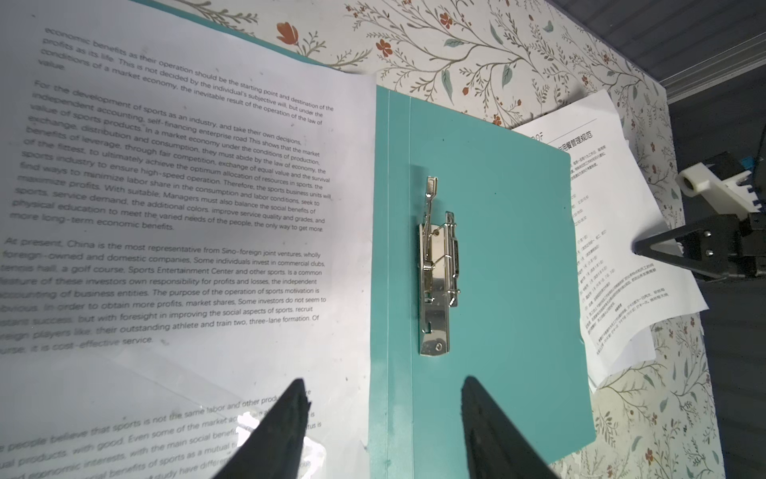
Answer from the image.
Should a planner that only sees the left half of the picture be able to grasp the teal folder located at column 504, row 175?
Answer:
no
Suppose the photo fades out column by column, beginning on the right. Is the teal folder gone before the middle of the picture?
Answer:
yes
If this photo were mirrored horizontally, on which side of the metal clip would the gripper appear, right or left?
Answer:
right
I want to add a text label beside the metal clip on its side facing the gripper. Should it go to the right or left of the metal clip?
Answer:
left
